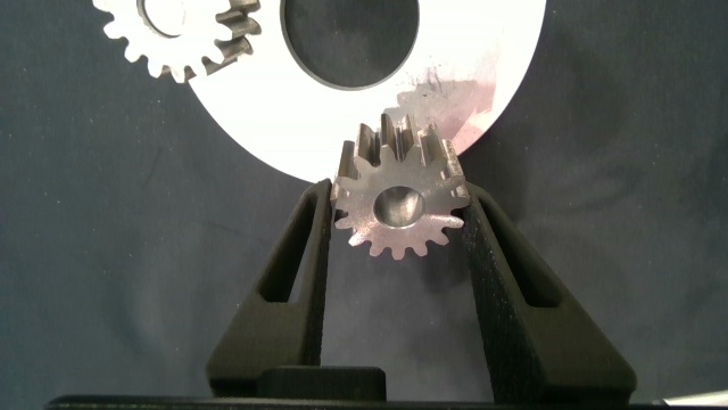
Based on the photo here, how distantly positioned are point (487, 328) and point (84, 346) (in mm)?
276

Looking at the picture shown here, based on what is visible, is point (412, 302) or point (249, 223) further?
point (412, 302)

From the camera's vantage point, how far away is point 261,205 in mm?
184

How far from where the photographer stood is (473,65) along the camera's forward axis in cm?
13.9

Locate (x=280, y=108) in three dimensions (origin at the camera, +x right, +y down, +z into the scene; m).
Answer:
(-0.034, -0.039, 0.151)

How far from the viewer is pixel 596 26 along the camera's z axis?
0.448 ft

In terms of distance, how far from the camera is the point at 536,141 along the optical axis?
6.31 inches

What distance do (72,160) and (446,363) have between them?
0.239 m

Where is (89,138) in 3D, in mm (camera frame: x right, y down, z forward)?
(-127, -31, 169)

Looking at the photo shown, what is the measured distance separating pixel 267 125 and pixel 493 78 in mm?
92

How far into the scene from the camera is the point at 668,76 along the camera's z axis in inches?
5.71

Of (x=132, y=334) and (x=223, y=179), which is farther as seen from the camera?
(x=132, y=334)

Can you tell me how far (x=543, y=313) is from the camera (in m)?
0.075

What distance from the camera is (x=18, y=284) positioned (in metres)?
0.220

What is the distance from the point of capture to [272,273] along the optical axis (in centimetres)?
8.4

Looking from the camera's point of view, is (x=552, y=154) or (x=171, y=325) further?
(x=171, y=325)

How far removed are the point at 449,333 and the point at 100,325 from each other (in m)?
0.223

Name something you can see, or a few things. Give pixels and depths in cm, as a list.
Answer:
- white round plate (489, 68): 14.0 cm
- smaller gear (402, 208): 11.8 cm
